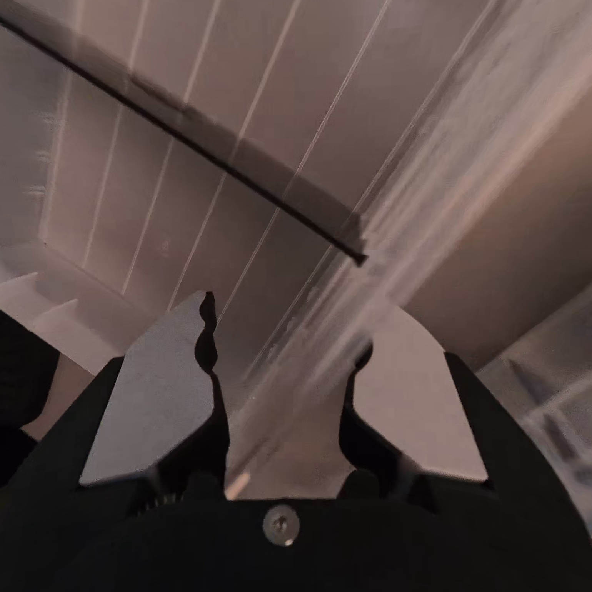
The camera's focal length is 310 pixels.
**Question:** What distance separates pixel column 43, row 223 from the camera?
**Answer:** 214 millimeters

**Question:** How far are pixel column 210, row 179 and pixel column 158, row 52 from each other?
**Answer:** 63 millimeters

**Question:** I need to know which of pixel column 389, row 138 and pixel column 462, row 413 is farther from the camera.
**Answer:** Pixel column 389, row 138

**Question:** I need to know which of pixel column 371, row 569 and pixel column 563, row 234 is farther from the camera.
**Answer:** Pixel column 563, row 234

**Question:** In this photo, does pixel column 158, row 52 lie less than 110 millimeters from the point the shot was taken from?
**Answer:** No

